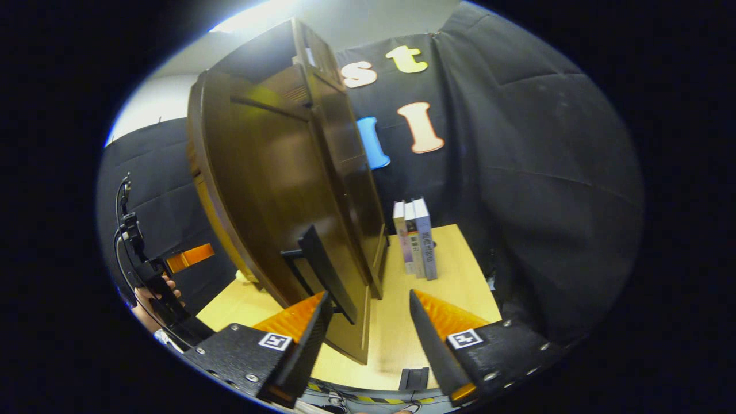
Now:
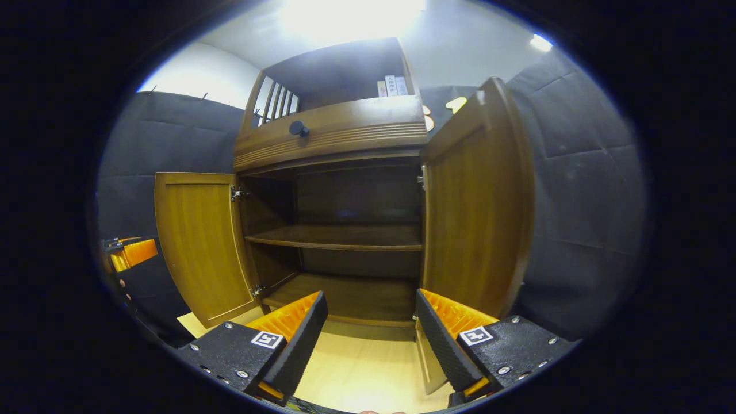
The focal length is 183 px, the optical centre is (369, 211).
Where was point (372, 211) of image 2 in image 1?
hidden
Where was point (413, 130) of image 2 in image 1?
[301, 97]
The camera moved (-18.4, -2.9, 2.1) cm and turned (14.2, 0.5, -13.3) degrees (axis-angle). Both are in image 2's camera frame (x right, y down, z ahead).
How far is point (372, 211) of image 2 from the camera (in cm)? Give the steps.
Match in image 1: hidden, so can't triangulate
Depth ≈ 68.7 cm
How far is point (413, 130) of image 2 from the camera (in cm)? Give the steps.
Match in image 1: (301, 97)
Lens distortion: too large to triangulate
Depth ≈ 34.9 cm
